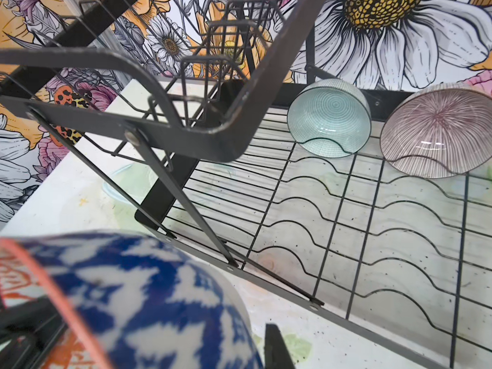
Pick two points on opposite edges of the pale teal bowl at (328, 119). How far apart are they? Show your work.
Real size ≈ 10.8 cm
Edges: (316, 82), (343, 157)
Size in pixels = √((343 − 316)² + (157 − 82)²) = 80 px
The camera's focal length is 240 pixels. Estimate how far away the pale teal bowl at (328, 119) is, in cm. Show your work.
Depth = focal length × real size / size in pixels = 240 × 10.8 / 80 = 32.4 cm
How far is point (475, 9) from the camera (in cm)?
30.5
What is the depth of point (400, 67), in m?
0.393
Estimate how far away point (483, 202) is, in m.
0.268
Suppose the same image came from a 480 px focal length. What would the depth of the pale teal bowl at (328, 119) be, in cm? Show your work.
Depth = focal length × real size / size in pixels = 480 × 10.8 / 80 = 64.8 cm
